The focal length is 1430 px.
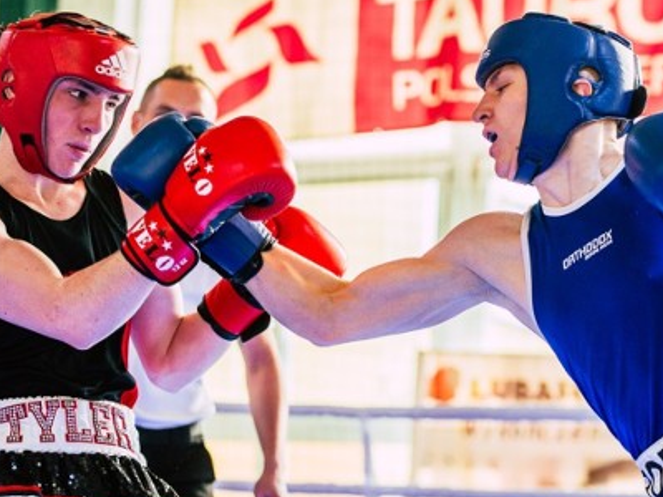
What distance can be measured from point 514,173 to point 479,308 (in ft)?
13.4

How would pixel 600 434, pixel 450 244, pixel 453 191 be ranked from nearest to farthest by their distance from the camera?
pixel 450 244, pixel 600 434, pixel 453 191

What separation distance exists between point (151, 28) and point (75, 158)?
5.45 meters

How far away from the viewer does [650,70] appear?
6180mm

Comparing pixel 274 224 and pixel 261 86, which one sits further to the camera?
pixel 261 86

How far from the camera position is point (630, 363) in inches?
84.7

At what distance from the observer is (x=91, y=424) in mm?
2161

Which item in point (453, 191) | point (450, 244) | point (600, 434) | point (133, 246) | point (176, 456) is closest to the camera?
point (133, 246)

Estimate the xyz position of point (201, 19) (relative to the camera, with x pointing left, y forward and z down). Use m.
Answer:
(0.65, 7.13, -1.14)

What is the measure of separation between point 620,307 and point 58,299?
0.84 metres

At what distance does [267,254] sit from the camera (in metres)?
2.50

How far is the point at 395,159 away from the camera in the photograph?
6912 mm

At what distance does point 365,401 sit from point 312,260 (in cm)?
399

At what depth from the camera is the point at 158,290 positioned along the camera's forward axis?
2449 millimetres

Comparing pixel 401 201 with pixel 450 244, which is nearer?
pixel 450 244

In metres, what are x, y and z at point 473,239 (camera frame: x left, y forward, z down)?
(-0.24, 2.45, -0.02)

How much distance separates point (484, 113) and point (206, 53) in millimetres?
4793

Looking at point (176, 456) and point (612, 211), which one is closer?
point (612, 211)

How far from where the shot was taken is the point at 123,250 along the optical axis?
6.88 ft

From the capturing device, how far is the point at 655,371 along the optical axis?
2126 millimetres

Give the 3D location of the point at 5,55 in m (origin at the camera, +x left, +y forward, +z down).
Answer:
(0.53, 2.36, -0.32)

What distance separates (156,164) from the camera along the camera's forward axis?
7.49 feet

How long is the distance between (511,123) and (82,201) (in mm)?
722
